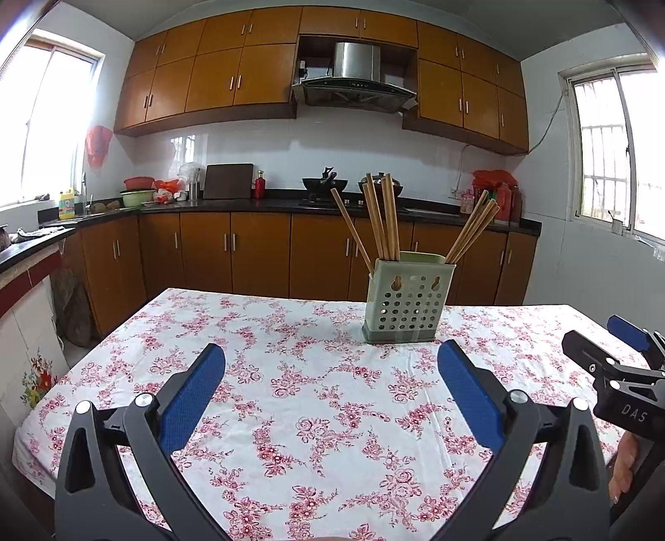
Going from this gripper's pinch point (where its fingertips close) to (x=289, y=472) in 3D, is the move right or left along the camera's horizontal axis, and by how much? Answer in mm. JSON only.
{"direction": "left", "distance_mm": 38}

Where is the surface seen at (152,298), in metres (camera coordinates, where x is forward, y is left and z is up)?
(1.604, 1.370, -0.212)

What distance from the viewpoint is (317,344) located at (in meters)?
0.395

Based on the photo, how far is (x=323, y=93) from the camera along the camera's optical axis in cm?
152.5

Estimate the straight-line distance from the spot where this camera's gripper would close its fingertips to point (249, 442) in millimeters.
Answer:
175

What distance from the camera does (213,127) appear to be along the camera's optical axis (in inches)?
70.62

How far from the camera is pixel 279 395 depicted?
0.277 m

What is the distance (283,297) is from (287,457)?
4.835 feet

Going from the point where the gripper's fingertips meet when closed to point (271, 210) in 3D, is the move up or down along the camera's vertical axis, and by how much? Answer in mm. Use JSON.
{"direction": "up", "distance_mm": 391}

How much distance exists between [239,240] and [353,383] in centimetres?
138.4

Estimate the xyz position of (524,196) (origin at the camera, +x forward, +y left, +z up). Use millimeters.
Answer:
(1729, -1710, 653)

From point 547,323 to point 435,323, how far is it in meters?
0.394

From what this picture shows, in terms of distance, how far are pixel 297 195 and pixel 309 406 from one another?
1.889 metres

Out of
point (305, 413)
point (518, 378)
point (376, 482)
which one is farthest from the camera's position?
point (518, 378)

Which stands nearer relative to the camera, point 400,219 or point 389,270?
point 389,270

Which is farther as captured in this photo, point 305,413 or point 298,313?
point 298,313

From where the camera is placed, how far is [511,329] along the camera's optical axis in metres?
0.458

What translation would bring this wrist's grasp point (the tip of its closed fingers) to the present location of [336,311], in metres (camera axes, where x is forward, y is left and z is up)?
(0.376, -0.010, -0.046)

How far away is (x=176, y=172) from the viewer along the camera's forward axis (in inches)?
73.82

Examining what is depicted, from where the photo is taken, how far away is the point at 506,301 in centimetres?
173.8

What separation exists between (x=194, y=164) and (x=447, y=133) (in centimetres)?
213.1

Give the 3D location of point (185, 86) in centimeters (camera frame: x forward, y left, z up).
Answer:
(133.5, 110.8, 139.5)

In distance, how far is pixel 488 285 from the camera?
1682mm

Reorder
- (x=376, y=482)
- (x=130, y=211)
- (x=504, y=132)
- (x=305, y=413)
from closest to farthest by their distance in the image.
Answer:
(x=376, y=482) → (x=305, y=413) → (x=130, y=211) → (x=504, y=132)

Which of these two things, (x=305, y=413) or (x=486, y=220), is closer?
(x=305, y=413)

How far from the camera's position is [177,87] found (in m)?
1.326

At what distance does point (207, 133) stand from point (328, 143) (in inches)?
42.12
